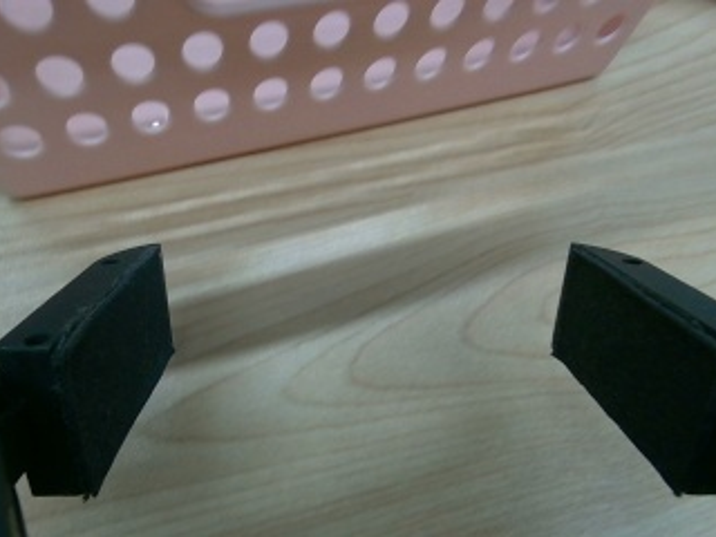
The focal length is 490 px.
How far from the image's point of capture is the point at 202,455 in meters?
0.10

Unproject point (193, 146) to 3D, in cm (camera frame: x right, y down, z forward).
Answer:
(-4.4, -3.3, 12.8)

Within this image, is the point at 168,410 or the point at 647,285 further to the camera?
the point at 168,410

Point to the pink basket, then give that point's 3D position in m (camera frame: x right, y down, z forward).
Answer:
[220, 90], at (-0.033, -0.043, 0.115)

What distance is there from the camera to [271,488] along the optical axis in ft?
0.33

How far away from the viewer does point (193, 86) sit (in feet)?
0.37

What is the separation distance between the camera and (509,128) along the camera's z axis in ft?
0.52

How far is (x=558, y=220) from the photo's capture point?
141 millimetres

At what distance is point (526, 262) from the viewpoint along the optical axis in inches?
5.25

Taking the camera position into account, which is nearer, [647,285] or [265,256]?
[647,285]

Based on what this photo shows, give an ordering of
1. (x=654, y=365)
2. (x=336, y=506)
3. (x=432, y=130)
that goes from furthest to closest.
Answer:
(x=432, y=130), (x=336, y=506), (x=654, y=365)

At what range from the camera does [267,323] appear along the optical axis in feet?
0.38

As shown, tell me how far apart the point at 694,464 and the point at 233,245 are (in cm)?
10.3

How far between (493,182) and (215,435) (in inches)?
4.03

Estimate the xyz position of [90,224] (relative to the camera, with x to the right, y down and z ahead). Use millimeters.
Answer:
(-71, -12, 124)

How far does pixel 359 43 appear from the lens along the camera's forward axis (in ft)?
0.39

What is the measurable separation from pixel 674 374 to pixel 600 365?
0.054 ft

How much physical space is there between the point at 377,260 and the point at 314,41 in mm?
55
